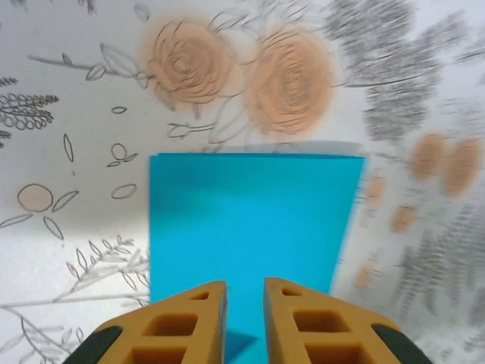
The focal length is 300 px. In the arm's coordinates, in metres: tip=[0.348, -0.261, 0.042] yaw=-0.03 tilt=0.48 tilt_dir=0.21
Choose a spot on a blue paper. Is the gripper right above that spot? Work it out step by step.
Blue paper: pixel (238, 219)
Where the gripper would land: (207, 242)
Offset right in the picture ~ 0.015 m
Offset up in the picture ~ 0.007 m
Picture right, in the arm's axes = (cos(yaw), sin(yaw)) = (cos(-0.03), sin(-0.03)) = (1.000, -0.030)
Picture up, in the arm's axes = (-sin(yaw), cos(yaw)) = (0.030, 1.000)
Move = offset right * picture right + offset up * picture up = 0.015 * (1.000, -0.030) + 0.007 * (0.030, 1.000) = (0.015, 0.007) m
New position = tip + move = (0.348, -0.261) + (0.015, 0.007) = (0.363, -0.254) m
Distance to move = sqrt(0.015**2 + 0.007**2) = 0.017 m
Lined up (within 0.02 m)? 0.017 < 0.02, so yes
